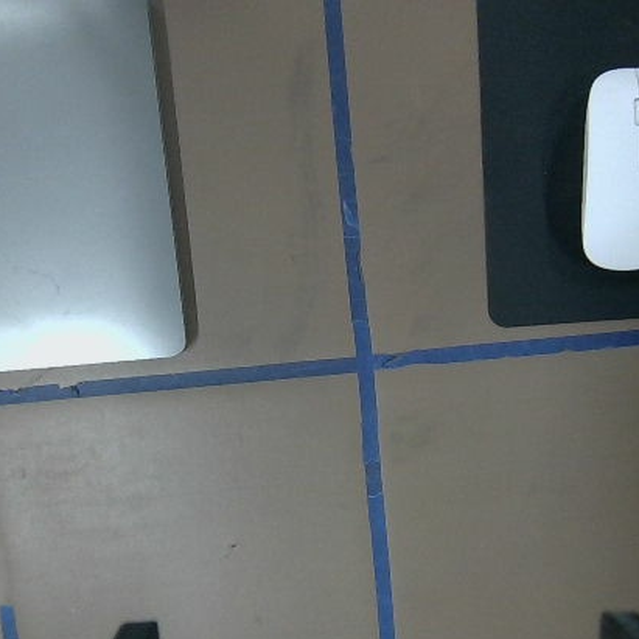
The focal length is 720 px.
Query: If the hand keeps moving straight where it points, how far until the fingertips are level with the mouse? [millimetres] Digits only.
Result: 258
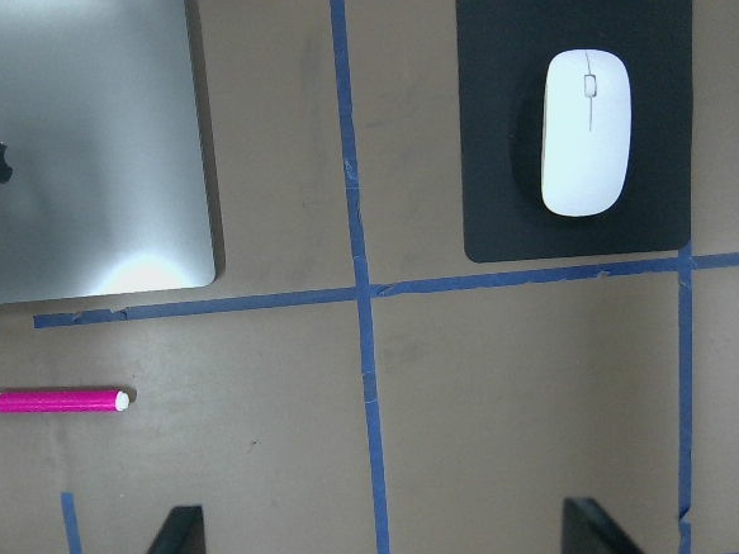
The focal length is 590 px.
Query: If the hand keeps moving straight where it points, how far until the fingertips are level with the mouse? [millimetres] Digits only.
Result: 255
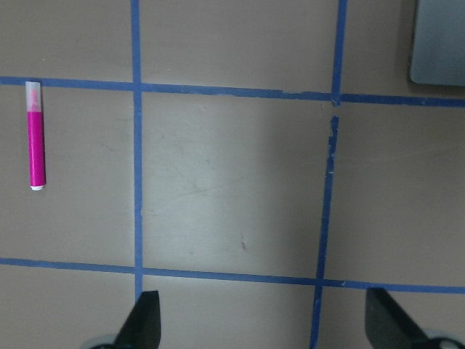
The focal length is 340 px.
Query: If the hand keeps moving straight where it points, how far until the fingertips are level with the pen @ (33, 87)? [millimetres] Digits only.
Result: 260
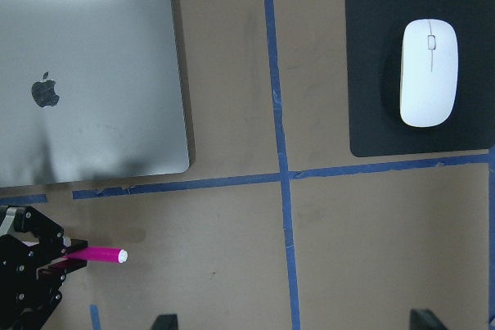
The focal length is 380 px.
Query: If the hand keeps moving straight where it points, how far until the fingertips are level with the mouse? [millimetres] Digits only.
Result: 254
